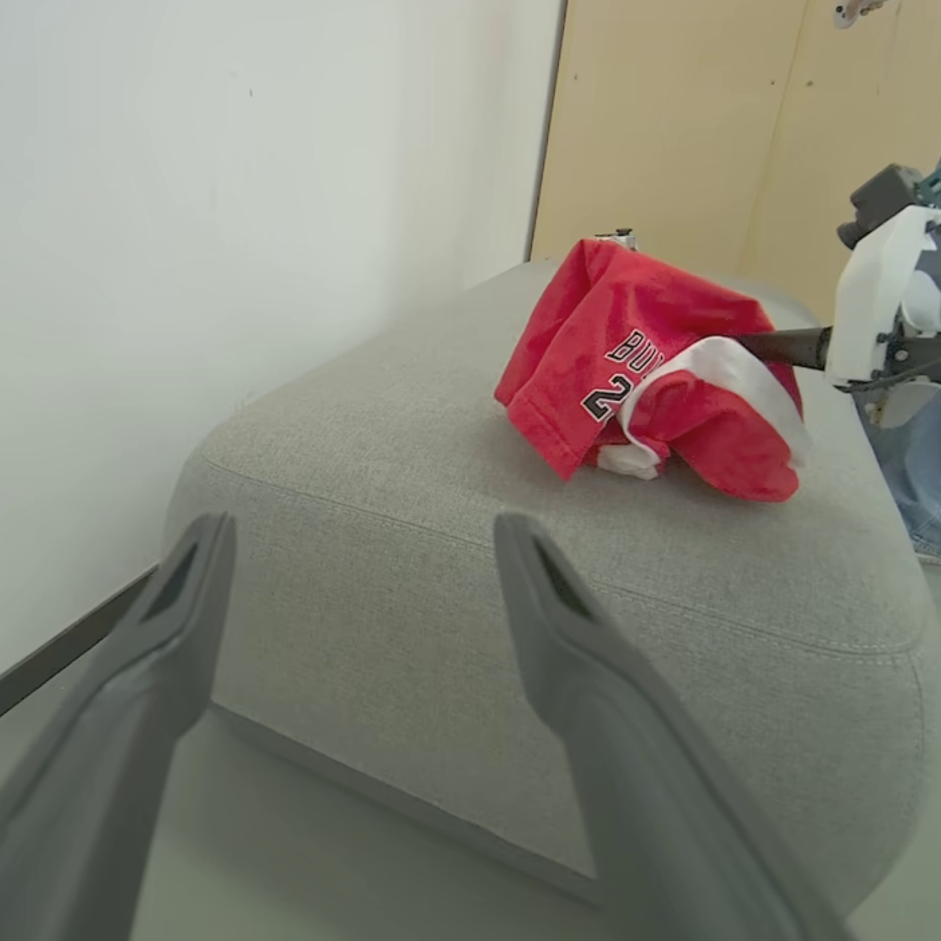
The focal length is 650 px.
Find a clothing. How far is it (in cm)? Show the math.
Position in the image: (630, 389)
Edge pixels: (632, 474), (710, 283)
Apparent size = √((710 - 632)² + (474 - 283)²) = 206 px
Physical size ≈ 13.1 cm
Distance from the camera = focal length · physical size / apparent size = 650 · 13.1 / 206 = 41.3 cm
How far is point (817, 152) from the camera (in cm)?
163.5
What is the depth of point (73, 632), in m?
0.735
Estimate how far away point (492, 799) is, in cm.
46.3
